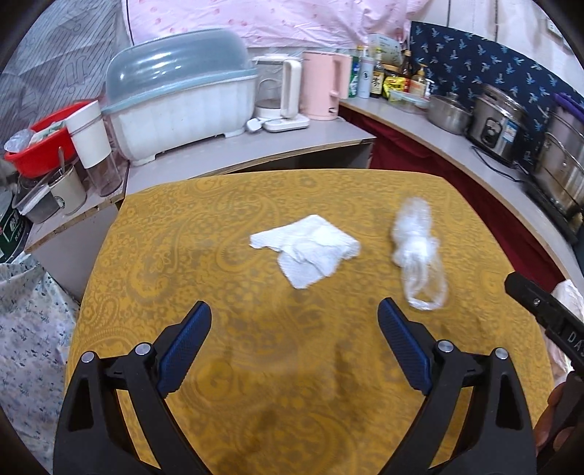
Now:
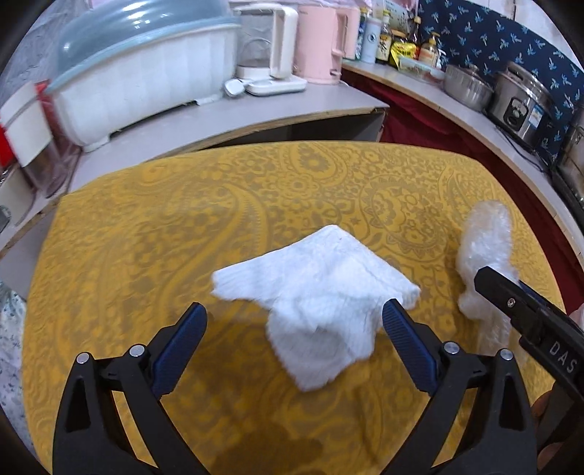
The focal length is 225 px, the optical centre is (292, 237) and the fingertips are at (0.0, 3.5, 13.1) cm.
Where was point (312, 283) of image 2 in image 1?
[302, 237]
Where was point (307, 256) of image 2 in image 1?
[299, 227]
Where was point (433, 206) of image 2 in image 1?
[385, 207]
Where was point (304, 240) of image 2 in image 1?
[298, 222]
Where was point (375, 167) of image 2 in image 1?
[347, 184]
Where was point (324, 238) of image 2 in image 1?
[309, 220]
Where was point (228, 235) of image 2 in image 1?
[258, 219]
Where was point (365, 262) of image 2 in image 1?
[330, 230]
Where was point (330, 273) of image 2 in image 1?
[311, 233]
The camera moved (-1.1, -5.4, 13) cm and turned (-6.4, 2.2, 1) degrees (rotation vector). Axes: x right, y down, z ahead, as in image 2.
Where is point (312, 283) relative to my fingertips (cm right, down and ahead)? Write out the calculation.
Match in image 1: (302, 237)
Lens distortion: small
With the camera's turn undone = (302, 237) rotated by (6.4, -2.2, -1) degrees = (293, 212)
Disparity in y = 212 − 283 = -71 px
Pixels from centre = 212 − 237 = -25 px
Depth = (focal length × move down − pixels from centre × move ahead) ÷ disparity = (225 × (-5.4) − (-25) × 13) ÷ (-71) = (-1215 − (-325)) ÷ (-71) = -890 ÷ (-71) = 12.5 cm
Right of the camera = (x − centre x) × depth ÷ focal length = (312 − 292) × 12.5 ÷ 225 = 1.1 cm
Down from the camera = (y − centre y) × depth ÷ focal length = (283 − 237) × 12.5 ÷ 225 = 2.6 cm
Offset = (right, down, depth) − fingertips = (1.1, 2.6, 12.5) − (0.0, 3.5, 13.1) = (1.1, -0.9, -0.6) cm
Would the fingertips close on that exact spot? yes
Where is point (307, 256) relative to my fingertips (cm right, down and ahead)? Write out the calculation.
Match in image 1: (299, 227)
Lens distortion: small
With the camera's turn undone = (299, 227) rotated by (6.4, -2.2, -1) degrees = (290, 202)
Disparity in y = 202 − 256 = -54 px
Pixels from centre = 202 − 237 = -35 px
Depth = (focal length × move down − pixels from centre × move ahead) ÷ disparity = (225 × (-5.4) − (-35) × 13) ÷ (-54) = (-1215 − (-455)) ÷ (-54) = -760 ÷ (-54) = 14.1 cm
Right of the camera = (x − centre x) × depth ÷ focal length = (307 − 292) × 14.1 ÷ 225 = 0.9 cm
Down from the camera = (y − centre y) × depth ÷ focal length = (256 − 237) × 14.1 ÷ 225 = 1.2 cm
Offset = (right, down, depth) − fingertips = (0.9, 1.2, 14.1) − (0.0, 3.5, 13.1) = (0.9, -2.3, 1.0) cm
Would the fingertips close on that exact spot? no
